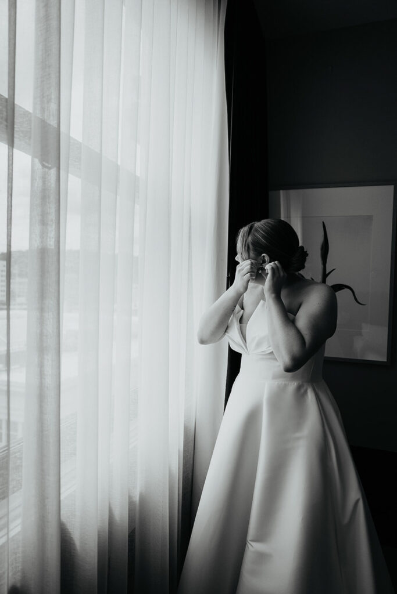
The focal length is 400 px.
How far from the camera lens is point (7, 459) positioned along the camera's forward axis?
0.76 meters

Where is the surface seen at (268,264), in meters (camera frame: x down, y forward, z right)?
(-0.11, 1.38, 0.24)

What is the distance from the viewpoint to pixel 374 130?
2746mm

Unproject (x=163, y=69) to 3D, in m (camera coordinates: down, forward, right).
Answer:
(-0.77, 1.35, -0.12)

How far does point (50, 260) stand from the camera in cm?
83

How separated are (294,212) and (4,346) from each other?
2.53 meters

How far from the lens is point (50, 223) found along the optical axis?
2.69 feet

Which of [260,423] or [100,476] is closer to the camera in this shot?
[100,476]

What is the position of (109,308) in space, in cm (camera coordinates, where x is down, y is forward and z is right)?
(3, 107, -24)

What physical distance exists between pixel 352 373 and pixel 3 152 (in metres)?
2.66

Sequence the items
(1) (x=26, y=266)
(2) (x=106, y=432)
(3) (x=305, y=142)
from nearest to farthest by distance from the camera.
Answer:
(1) (x=26, y=266)
(2) (x=106, y=432)
(3) (x=305, y=142)

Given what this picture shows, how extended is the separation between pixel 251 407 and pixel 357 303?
1689 millimetres

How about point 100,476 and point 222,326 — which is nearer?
point 100,476

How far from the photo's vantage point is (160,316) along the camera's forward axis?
1.35 meters

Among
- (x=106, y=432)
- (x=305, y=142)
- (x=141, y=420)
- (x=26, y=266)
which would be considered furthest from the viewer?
(x=305, y=142)

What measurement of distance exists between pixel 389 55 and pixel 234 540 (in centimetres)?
302

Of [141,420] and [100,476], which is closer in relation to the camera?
[100,476]

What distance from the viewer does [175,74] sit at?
1.46 metres

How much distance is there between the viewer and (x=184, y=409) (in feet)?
5.73

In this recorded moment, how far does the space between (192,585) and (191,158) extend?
160cm

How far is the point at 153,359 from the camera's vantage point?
1327 mm

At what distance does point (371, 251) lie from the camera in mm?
2744

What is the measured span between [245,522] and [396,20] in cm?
314
